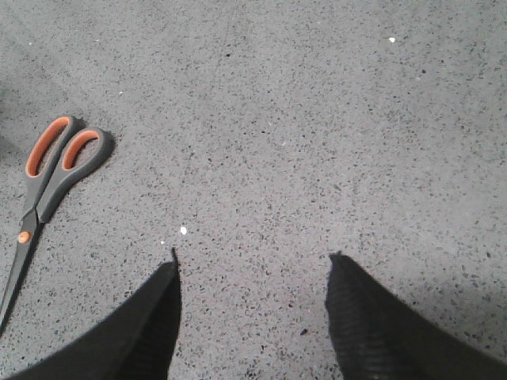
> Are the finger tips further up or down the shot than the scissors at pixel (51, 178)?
down
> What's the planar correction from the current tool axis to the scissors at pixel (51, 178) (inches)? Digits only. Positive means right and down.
[-6.9, 1.8]
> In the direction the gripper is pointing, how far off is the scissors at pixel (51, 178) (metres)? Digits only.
0.221
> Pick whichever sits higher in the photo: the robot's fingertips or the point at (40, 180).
the point at (40, 180)
